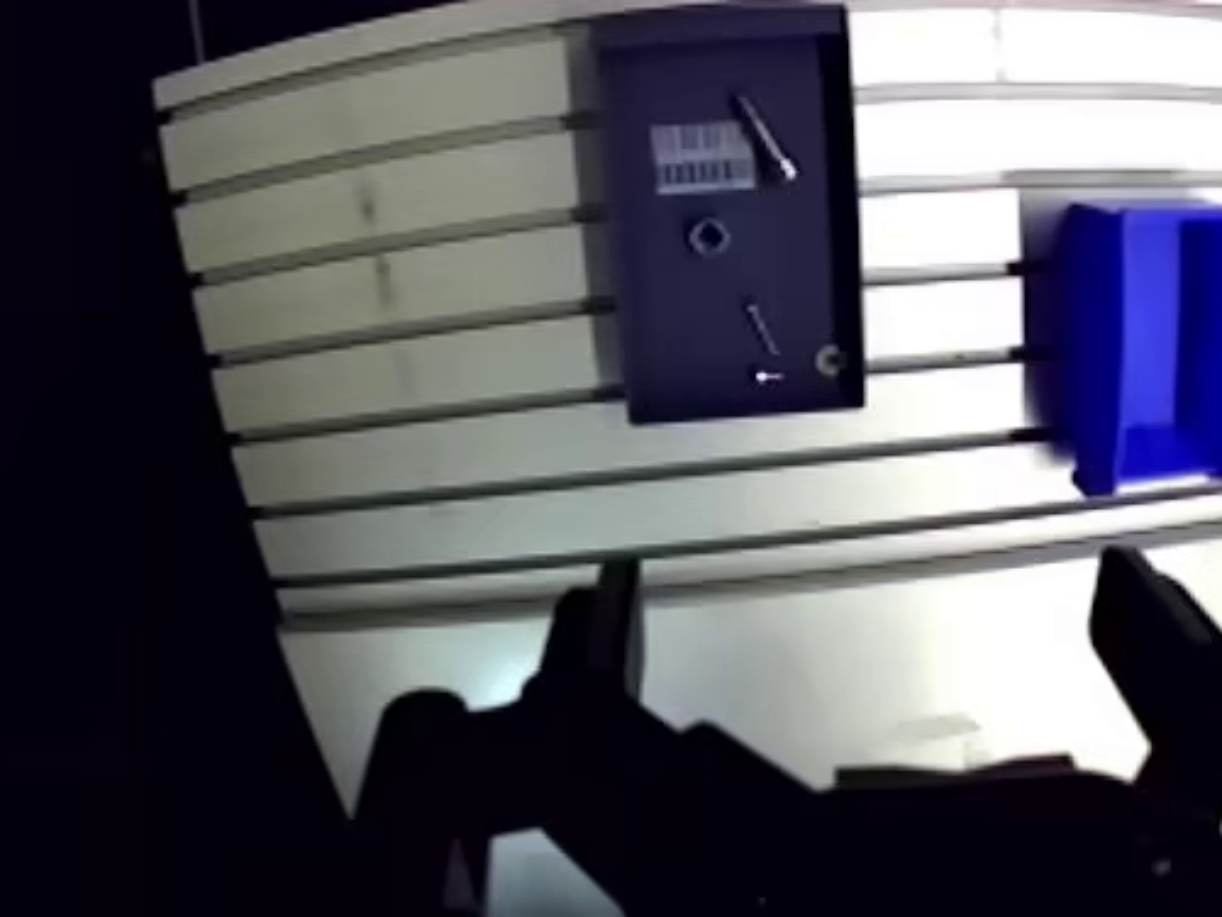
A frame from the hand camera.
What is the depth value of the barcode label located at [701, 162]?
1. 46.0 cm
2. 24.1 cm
1
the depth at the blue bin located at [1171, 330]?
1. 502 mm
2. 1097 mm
1
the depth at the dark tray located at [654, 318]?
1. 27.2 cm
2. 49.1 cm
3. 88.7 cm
2
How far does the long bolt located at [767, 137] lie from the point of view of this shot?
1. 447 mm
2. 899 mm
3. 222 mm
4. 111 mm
1
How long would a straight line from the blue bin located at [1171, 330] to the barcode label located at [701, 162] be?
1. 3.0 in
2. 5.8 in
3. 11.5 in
3
